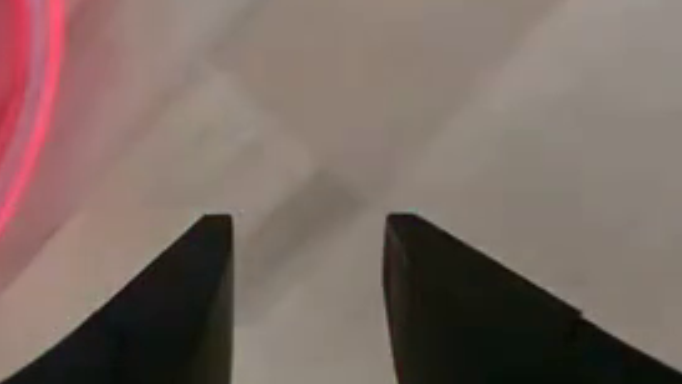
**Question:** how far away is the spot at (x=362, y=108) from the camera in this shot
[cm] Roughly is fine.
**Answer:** 18 centimetres

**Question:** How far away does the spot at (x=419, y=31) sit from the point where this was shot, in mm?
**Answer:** 175 millimetres

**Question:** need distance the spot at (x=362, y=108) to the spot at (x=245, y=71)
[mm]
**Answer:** 28 millimetres

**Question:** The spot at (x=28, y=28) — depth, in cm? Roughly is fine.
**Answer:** 19 centimetres

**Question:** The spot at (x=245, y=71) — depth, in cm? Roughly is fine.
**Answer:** 18 centimetres

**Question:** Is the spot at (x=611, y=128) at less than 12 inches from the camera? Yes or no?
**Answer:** yes

